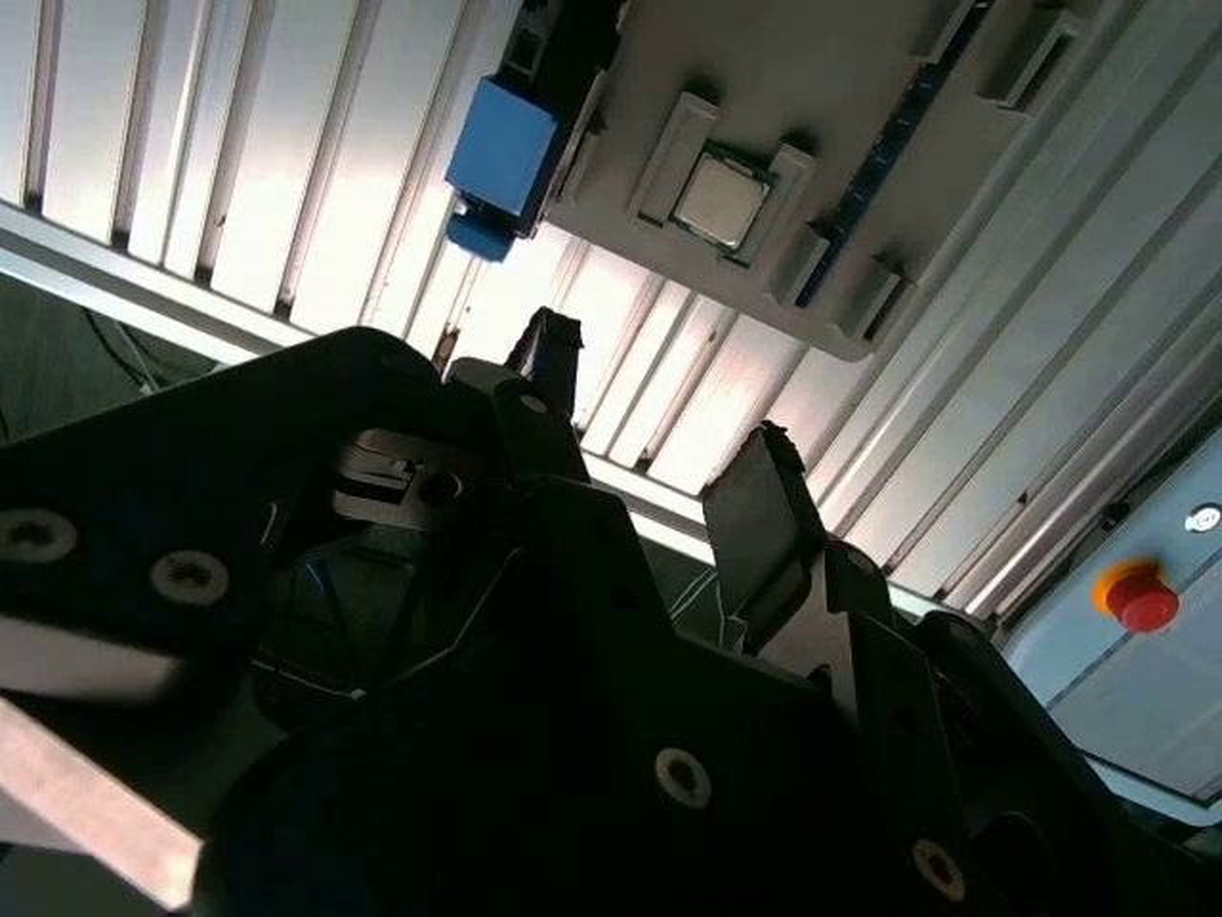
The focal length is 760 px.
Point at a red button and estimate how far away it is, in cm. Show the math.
Location: (1142, 598)
Opposite edges: (1116, 563), (1153, 632)
Size in the image = sqrt((1153 - 1116)**2 + (632 - 563)**2) = 78 px
Actual size ~ 3.7 cm
Depth = focal length * actual size / size in the image = 760 * 3.7 / 78 = 36.1 cm
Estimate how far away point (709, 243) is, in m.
0.343
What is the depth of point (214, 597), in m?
0.063
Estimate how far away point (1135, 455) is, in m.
0.401
